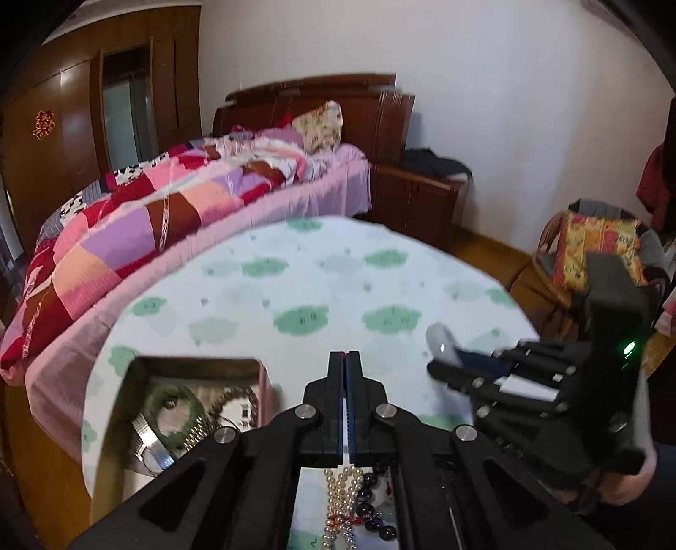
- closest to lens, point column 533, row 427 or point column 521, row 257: point column 533, row 427
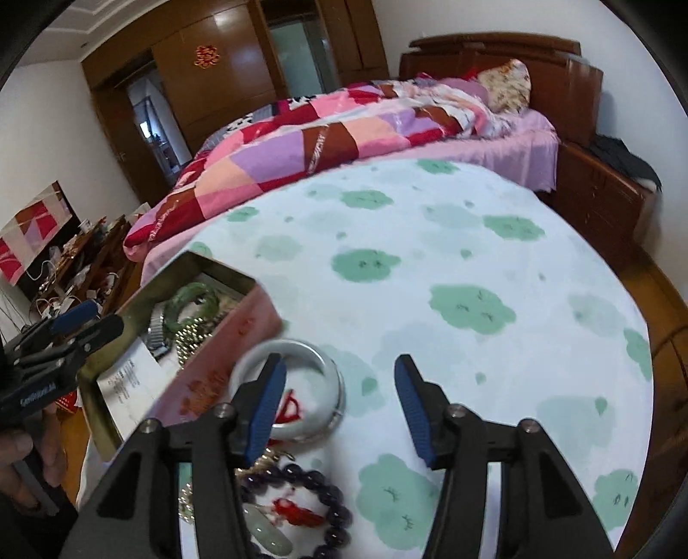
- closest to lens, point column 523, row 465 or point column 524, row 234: point column 523, row 465
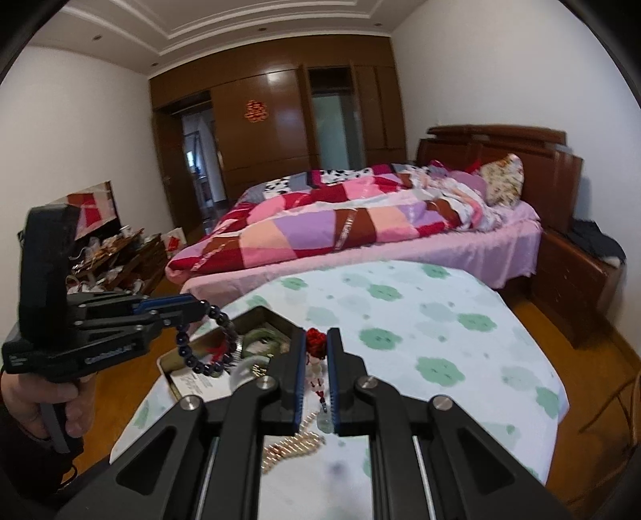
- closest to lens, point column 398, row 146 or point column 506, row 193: point column 506, row 193
